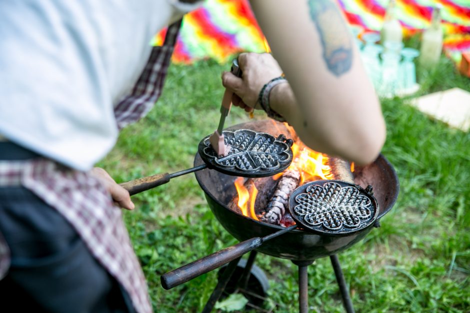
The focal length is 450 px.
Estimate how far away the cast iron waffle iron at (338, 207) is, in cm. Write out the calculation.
Edge pixels: (288, 207), (378, 207)
True span across the line of sight ≈ 39.5 cm
Apparent span = 378 − 288 = 90 px
Depth = focal length × true span ÷ apparent span = 450 × 39.5 ÷ 90 = 197.5 cm
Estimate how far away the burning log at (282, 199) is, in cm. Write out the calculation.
Edge pixels: (294, 169), (268, 223)
True span across the line of sight ≈ 31.1 cm
Apparent span = √((294 − 268)² + (223 − 169)²) = 60 px
Depth = focal length × true span ÷ apparent span = 450 × 31.1 ÷ 60 = 233.2 cm
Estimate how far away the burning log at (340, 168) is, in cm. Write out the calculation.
Edge pixels: (330, 157), (353, 182)
True span across the line of sight ≈ 19.1 cm
Apparent span = √((353 − 330)² + (182 − 157)²) = 34 px
Depth = focal length × true span ÷ apparent span = 450 × 19.1 ÷ 34 = 252.8 cm
